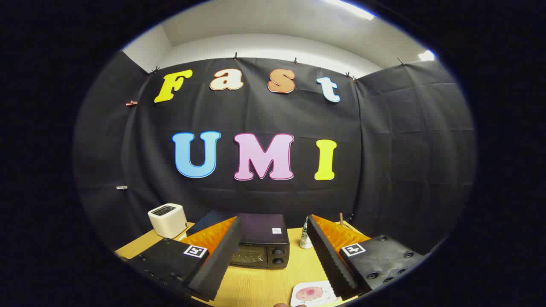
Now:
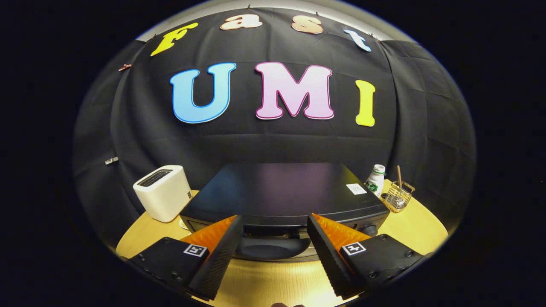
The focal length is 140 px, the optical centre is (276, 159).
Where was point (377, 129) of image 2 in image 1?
[338, 180]
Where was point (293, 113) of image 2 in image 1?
[261, 176]
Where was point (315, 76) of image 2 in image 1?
[279, 144]
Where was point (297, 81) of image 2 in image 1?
[264, 150]
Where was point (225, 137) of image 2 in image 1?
[212, 190]
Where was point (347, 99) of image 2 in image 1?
[307, 160]
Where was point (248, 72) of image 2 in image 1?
[229, 141]
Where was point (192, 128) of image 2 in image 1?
[189, 179]
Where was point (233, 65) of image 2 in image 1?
[218, 135]
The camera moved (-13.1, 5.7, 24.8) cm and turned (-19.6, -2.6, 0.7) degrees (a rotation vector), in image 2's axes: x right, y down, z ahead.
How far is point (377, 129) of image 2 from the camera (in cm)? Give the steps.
Match in image 1: (338, 180)
Lens distortion: too large to triangulate
Estimated depth: about 68.0 cm
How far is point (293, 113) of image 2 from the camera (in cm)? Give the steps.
Match in image 1: (261, 176)
Lens distortion: too large to triangulate
Estimated depth: about 58.5 cm
